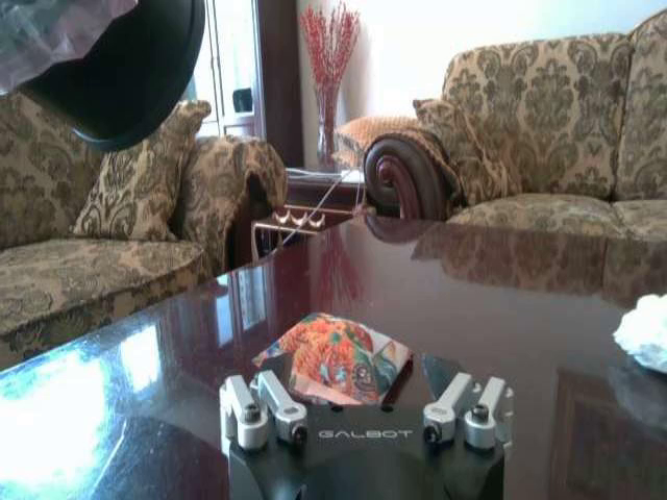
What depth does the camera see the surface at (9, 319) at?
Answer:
About 60.1 centimeters.
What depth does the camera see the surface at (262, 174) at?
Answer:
About 104.6 centimeters.
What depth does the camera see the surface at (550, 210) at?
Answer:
About 106.4 centimeters.
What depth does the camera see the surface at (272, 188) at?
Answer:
About 112.1 centimeters.
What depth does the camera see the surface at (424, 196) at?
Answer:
About 121.7 centimeters.
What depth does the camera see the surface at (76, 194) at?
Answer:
About 113.6 centimeters.
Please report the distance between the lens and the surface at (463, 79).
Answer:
About 163.2 centimeters.
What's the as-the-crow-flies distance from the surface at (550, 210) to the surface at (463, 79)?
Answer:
About 78.3 centimeters.
